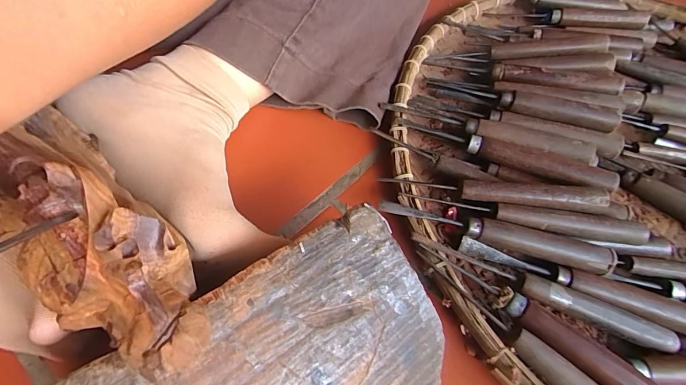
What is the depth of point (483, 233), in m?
0.254
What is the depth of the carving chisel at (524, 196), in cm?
27.1
